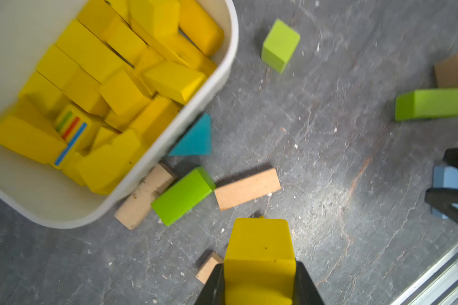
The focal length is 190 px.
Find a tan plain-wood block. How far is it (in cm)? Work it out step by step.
Position in the image: (253, 187)
Edges: (217, 200), (278, 178)
Span in pixels = √((278 - 217)² + (200 - 178)²) = 65 px
Actual span ≈ 7.3 cm
Distance = focal length · actual span / span in pixels = 190 · 7.3 / 65 = 21.3 cm
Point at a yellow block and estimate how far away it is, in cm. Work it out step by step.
Position in the image: (259, 260)
Edges: (224, 268), (295, 268)
Span in pixels = 295 - 224 = 71 px
Actual span ≈ 2.9 cm
Distance = focal length · actual span / span in pixels = 190 · 2.9 / 71 = 7.8 cm
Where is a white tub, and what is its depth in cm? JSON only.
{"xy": [46, 206], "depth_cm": 16.7}
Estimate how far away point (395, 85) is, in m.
0.236
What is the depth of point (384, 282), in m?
0.251
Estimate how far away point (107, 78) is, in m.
0.186
